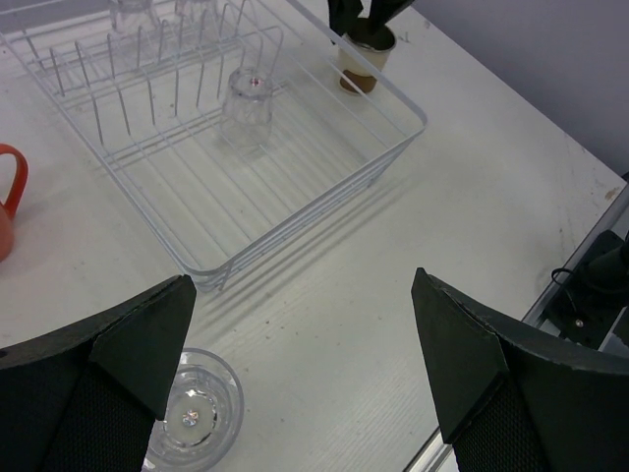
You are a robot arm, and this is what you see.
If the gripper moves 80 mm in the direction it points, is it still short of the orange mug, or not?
yes

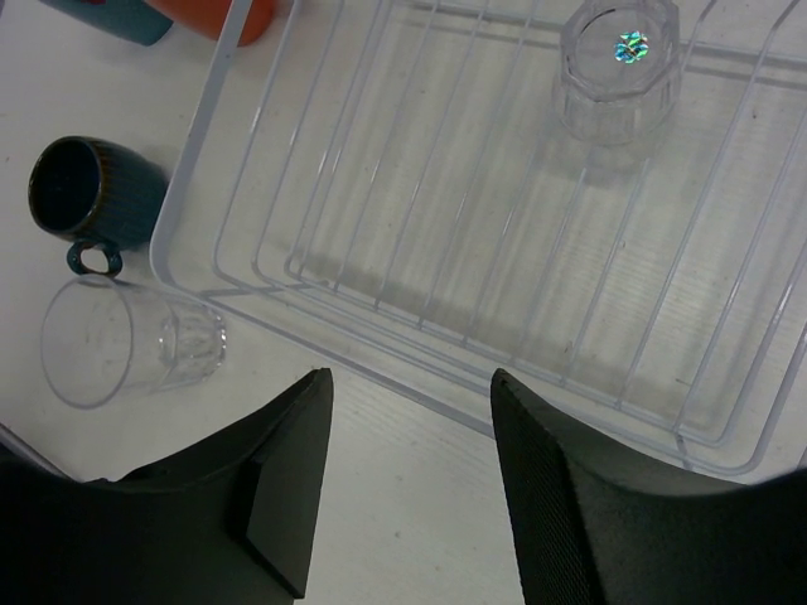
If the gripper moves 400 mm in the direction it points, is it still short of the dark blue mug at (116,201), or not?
no

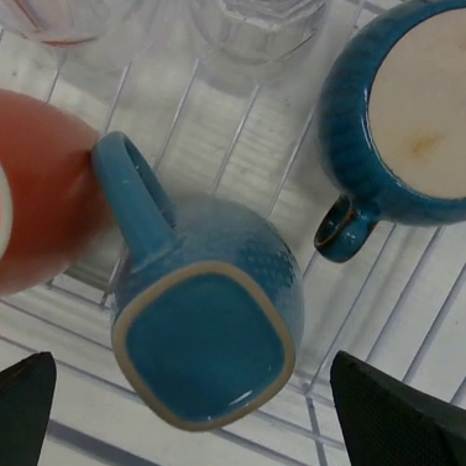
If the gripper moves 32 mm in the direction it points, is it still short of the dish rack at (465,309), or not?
yes

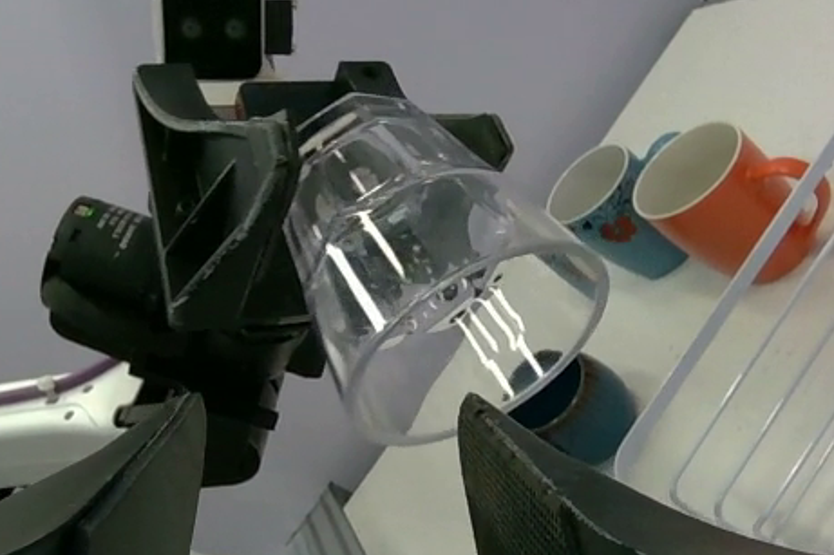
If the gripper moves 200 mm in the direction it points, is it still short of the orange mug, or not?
yes

